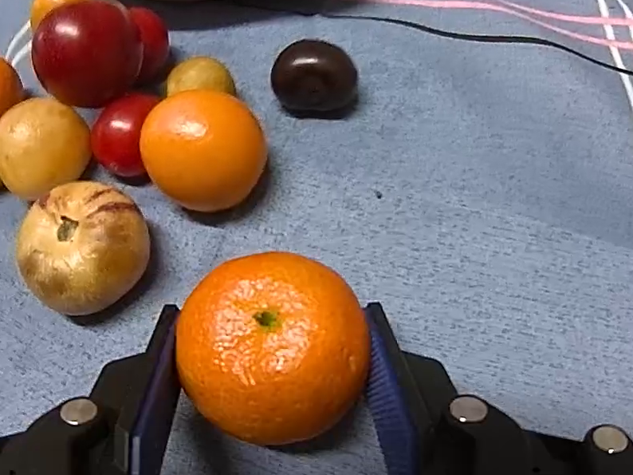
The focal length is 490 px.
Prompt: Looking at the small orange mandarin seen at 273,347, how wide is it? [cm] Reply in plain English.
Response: Maybe 4.1 centimetres.

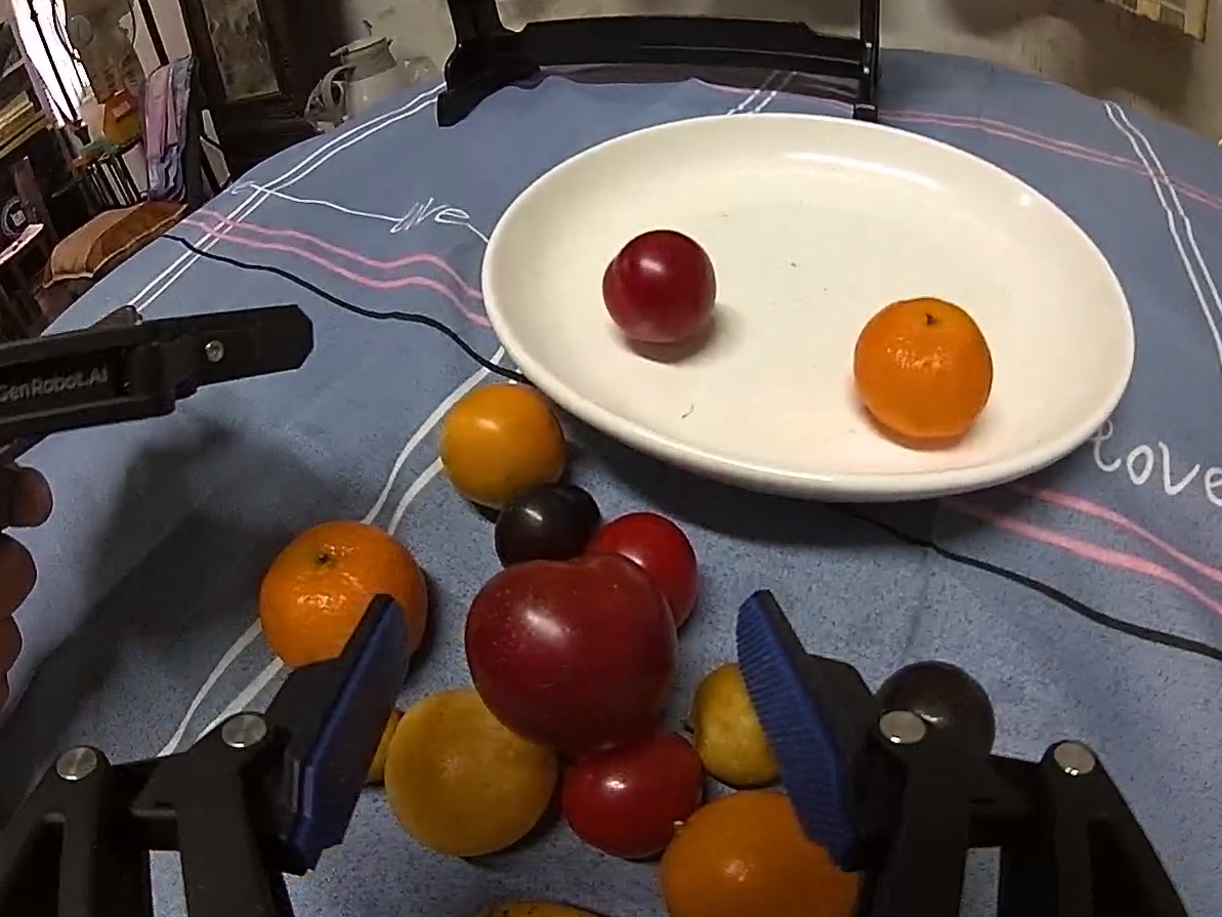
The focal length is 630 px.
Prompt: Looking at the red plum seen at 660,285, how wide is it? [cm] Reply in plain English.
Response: Maybe 3.8 centimetres.

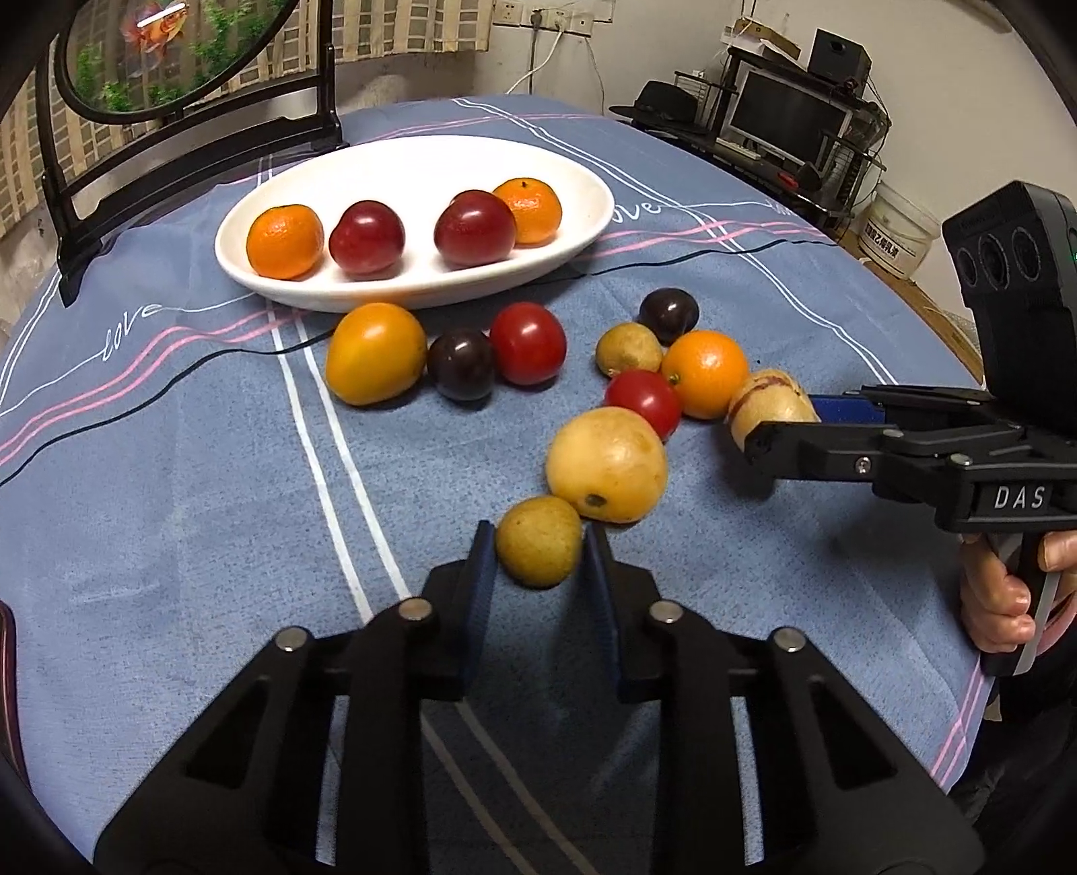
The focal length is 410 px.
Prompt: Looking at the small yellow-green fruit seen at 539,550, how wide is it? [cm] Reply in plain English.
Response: Maybe 2.4 centimetres.

